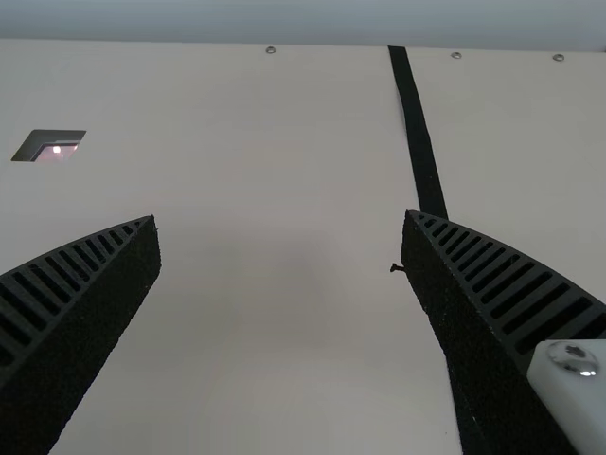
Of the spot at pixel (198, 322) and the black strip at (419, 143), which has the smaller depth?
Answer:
The spot at pixel (198, 322)
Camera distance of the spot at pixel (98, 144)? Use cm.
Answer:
~38.6 cm
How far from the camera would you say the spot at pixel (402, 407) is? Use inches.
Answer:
~9.5 in
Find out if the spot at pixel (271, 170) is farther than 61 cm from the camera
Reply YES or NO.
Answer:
NO
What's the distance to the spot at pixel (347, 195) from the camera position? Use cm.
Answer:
~34.7 cm
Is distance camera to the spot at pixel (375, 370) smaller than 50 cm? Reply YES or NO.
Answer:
YES
